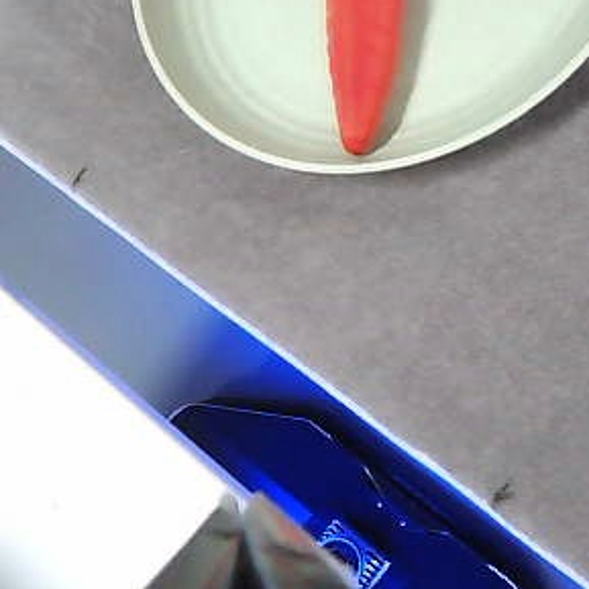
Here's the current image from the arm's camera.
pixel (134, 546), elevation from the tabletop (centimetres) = 0.0
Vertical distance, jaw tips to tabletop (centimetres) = 20.6
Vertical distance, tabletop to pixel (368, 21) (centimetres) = 2.4
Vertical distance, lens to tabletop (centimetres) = 33.4
